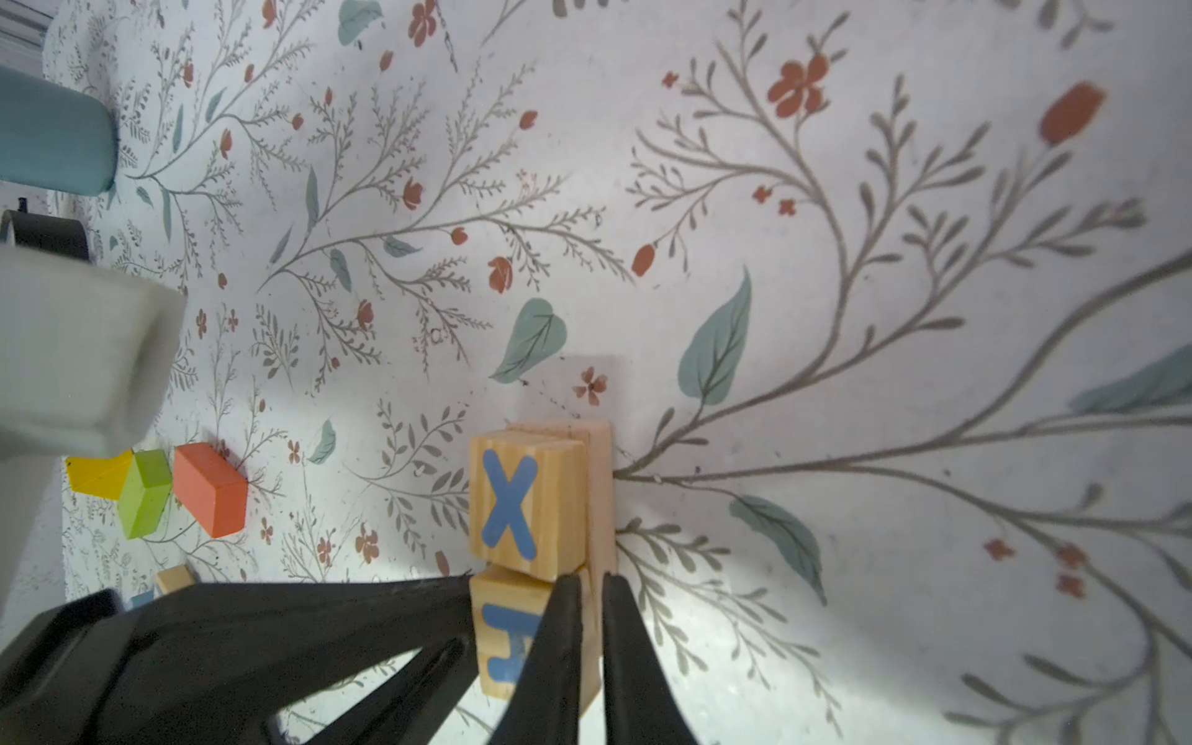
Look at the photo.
width of the skewed orange block seen at column 208, row 485 in scene ... 0.037 m.
farther one between the wooden letter cube seen at column 511, row 596 and the plain block seen at column 97, row 477 ... The plain block.
measured depth of the wooden block seen at column 528, row 516 ... 0.102 m.
